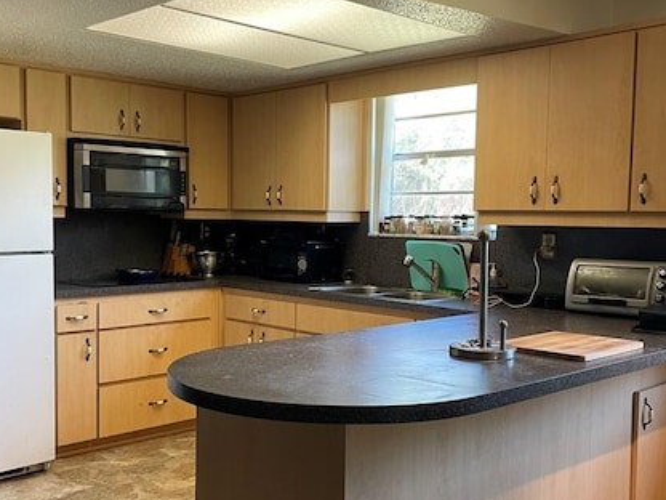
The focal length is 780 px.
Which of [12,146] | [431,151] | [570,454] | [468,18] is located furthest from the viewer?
[431,151]

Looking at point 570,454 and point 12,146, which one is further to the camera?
point 12,146

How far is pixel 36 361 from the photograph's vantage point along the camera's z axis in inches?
144

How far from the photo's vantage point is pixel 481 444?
214 cm

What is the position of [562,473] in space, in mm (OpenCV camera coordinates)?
(723, 704, 2446)

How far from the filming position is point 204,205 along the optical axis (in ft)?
15.7

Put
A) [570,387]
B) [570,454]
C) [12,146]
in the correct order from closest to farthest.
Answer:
[570,387], [570,454], [12,146]

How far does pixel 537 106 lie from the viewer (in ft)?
11.0

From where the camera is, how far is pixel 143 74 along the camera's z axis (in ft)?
14.0

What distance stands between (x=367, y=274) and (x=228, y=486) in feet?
8.46

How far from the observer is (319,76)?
14.1ft

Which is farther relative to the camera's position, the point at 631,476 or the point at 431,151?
the point at 431,151

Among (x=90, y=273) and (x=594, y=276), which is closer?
(x=594, y=276)

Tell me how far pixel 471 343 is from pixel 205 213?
9.23 ft

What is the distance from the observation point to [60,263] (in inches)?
177

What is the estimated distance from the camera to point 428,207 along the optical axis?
14.3ft

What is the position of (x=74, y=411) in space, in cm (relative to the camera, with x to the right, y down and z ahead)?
(-133, 83, 395)

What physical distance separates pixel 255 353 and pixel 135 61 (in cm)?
225

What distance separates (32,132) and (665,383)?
3093mm

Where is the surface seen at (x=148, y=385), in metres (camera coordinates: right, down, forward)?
(-1.03, 0.75, 4.27)

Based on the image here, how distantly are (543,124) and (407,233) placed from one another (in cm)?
123

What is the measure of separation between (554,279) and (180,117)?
2380 millimetres

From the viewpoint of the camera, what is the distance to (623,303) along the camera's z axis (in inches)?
124
